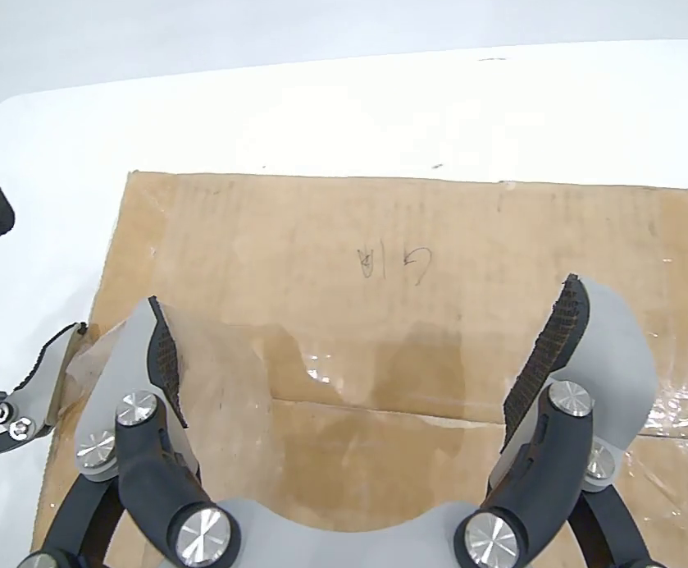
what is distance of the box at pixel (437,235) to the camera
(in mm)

199 mm

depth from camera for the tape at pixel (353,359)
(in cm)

19.3 cm

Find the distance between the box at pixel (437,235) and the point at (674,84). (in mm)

401 mm

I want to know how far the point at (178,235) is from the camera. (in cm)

21.9 cm

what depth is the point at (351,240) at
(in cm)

20.4 cm

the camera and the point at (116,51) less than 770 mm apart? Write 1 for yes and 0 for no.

0

